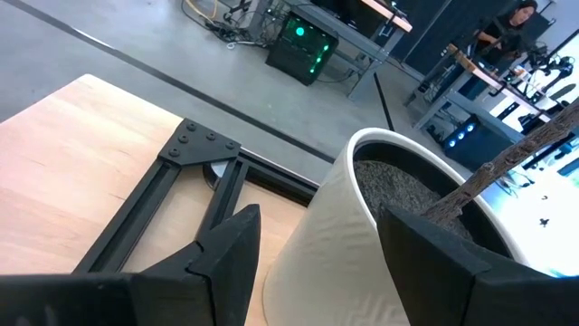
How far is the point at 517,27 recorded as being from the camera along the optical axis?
2.855 metres

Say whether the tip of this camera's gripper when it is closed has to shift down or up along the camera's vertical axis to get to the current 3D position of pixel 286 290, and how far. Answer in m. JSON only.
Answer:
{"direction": "down", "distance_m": 0.061}

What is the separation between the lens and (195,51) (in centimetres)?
223.3

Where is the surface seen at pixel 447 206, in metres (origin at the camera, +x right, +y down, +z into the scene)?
(0.083, 0.022, 0.156)

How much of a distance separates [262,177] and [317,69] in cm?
261.9

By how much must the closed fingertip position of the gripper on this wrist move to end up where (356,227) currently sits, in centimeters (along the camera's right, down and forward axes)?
(1.8, 0.8, 1.8)

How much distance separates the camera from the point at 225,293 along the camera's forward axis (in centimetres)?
6.7

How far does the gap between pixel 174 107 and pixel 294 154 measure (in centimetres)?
77.7

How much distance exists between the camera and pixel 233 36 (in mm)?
2731

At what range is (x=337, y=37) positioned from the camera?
2.554 meters

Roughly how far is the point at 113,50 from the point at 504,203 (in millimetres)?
3615

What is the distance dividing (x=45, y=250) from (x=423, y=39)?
16.173 ft

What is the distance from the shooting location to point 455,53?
9.856 feet

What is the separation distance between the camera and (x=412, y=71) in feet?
15.210

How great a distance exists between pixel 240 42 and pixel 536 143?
289.8 cm

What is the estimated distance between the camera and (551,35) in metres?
3.356

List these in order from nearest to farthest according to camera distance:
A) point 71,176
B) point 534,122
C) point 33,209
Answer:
point 33,209
point 71,176
point 534,122

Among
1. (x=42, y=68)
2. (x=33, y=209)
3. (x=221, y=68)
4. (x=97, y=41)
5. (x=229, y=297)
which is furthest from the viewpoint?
(x=221, y=68)

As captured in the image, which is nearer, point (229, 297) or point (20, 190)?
point (229, 297)

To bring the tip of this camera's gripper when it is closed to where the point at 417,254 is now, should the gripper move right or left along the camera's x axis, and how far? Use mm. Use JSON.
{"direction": "right", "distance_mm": 24}

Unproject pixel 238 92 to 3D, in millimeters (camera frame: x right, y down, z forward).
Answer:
(-387, -525, 2110)

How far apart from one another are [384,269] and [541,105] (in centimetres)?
354.4

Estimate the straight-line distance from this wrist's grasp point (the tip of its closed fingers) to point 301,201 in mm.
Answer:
211

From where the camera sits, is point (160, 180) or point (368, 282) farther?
point (160, 180)

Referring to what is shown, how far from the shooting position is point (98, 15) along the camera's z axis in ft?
6.384

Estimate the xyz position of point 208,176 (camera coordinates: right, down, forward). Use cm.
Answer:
(-7.7, 1.0, 27.1)

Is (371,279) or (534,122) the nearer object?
(371,279)
